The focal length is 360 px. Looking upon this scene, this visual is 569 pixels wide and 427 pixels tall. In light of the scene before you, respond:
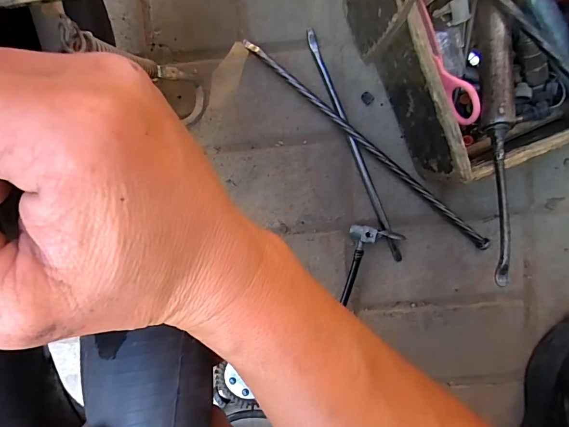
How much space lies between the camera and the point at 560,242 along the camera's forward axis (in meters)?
0.397

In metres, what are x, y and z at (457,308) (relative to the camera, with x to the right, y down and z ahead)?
(0.200, 0.109, 0.412)

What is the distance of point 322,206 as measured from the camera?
0.399 m

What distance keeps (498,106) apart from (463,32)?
99 mm

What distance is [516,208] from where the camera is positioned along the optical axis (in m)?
0.402

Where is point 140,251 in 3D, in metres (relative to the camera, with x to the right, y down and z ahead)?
(-0.038, 0.010, 0.095)

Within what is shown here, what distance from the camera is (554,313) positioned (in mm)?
408

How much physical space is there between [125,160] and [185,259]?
0.121ft

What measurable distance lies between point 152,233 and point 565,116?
402 mm

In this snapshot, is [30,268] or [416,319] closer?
[30,268]

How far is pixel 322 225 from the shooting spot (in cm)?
40.3

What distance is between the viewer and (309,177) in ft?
1.296

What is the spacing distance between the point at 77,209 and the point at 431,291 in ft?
1.316

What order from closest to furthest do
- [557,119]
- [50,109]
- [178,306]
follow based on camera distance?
1. [50,109]
2. [178,306]
3. [557,119]

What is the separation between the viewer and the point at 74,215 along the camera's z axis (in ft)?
0.278

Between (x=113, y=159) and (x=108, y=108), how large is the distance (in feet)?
0.040

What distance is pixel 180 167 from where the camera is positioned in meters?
0.108

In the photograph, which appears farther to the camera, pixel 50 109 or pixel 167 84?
pixel 167 84

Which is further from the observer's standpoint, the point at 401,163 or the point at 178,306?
the point at 401,163

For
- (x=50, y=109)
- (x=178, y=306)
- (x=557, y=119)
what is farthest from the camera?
(x=557, y=119)

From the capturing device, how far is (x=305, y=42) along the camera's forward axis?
380mm

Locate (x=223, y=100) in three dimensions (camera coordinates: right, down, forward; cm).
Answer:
(-6.6, -12.3, 38.9)

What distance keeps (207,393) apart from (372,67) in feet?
1.147
